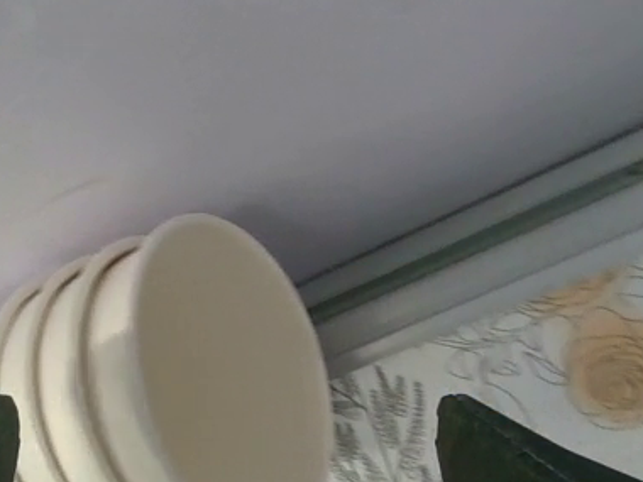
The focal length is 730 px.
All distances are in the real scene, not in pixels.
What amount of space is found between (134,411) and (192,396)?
0.02 metres

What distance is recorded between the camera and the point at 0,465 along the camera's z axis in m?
0.13

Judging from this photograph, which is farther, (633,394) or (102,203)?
(633,394)

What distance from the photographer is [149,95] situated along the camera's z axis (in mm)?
154

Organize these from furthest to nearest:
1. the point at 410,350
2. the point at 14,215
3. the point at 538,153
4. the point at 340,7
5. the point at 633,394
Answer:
the point at 538,153 → the point at 410,350 → the point at 633,394 → the point at 14,215 → the point at 340,7

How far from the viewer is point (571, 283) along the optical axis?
0.22 metres

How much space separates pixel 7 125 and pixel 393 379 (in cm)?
13.7

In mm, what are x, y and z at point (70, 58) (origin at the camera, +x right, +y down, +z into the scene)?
(-47, -34, 135)

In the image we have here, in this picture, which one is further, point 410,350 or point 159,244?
point 410,350

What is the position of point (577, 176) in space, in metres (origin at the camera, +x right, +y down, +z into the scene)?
(0.087, -0.021, 0.264)

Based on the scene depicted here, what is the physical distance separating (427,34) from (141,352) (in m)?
0.10

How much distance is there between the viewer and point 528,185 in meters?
0.27

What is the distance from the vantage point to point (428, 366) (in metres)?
0.23

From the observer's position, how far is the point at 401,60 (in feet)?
0.58

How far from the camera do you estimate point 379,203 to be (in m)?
0.24

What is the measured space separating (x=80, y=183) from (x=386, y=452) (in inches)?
4.79

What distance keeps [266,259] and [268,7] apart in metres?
0.08

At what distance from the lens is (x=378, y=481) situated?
22.1cm

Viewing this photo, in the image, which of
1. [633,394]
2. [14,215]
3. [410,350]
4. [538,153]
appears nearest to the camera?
[14,215]

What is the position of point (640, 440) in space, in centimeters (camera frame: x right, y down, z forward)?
(8.6, 5.4, 20.2)

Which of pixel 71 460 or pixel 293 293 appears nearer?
pixel 71 460

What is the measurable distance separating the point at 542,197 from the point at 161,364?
6.13 inches

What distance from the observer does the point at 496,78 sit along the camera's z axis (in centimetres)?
20.3
